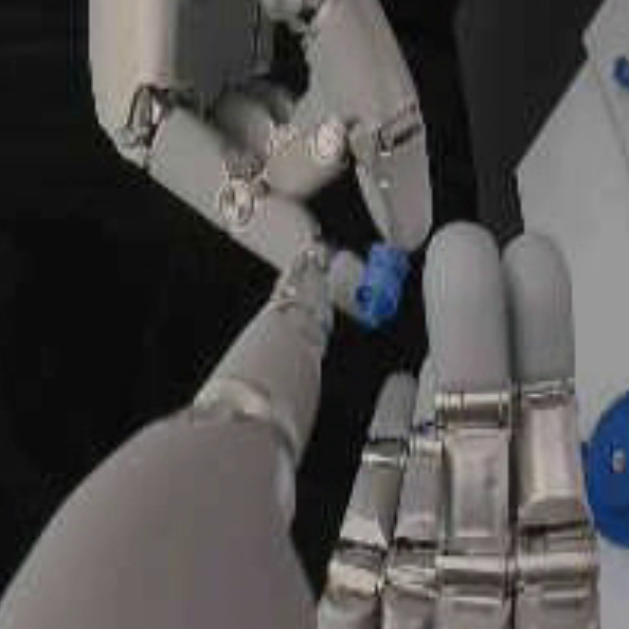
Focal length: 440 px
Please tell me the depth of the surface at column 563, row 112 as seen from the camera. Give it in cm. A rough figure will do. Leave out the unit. 29
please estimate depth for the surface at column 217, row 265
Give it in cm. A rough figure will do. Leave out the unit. 70
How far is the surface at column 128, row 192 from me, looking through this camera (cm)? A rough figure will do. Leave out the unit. 74
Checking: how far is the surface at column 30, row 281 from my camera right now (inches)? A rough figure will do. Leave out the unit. 25
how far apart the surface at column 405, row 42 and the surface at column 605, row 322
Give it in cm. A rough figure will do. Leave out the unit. 102
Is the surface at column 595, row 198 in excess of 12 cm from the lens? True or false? true
